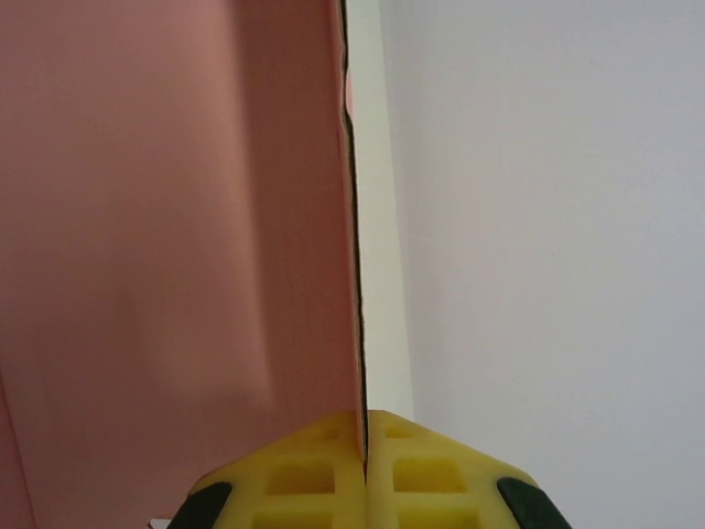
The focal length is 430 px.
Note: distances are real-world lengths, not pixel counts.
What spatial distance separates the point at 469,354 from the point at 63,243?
464 millimetres

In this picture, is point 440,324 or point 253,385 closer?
point 253,385

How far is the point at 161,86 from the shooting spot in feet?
0.308

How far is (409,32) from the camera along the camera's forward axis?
0.429 metres

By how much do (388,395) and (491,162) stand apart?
0.257 meters

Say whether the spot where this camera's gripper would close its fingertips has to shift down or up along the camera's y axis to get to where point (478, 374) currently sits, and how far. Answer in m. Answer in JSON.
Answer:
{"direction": "down", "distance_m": 0.093}

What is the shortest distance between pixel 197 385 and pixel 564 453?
50.4 centimetres

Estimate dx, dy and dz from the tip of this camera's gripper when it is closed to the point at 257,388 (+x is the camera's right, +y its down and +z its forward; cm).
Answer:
(-2.5, -0.5, 1.3)

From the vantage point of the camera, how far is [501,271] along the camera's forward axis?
0.459 meters

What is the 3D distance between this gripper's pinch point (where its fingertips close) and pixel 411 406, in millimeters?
457

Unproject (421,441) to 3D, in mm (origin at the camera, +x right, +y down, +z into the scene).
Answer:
(12, 31, 76)

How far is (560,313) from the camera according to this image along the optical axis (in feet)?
1.458

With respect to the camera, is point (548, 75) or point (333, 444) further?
point (548, 75)

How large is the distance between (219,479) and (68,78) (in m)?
0.084

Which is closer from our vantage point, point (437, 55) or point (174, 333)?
point (174, 333)

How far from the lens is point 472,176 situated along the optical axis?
1.465ft

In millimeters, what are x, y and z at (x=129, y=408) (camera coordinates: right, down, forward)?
(-53, 34, 101)

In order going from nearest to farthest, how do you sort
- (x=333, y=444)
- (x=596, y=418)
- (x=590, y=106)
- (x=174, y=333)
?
(x=333, y=444)
(x=174, y=333)
(x=590, y=106)
(x=596, y=418)

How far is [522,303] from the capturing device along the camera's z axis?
0.458m

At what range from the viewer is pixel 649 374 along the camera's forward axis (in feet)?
1.389

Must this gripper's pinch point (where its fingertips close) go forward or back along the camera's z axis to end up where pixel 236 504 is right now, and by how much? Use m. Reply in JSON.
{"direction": "back", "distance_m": 0.034}

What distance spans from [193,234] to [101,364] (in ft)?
0.119

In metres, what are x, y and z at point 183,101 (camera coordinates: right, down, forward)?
(-0.038, -0.036, 0.096)

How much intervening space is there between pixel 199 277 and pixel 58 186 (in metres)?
0.035

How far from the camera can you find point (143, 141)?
0.309 feet

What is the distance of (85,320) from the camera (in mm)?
96

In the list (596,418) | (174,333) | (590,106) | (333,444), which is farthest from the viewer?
(596,418)
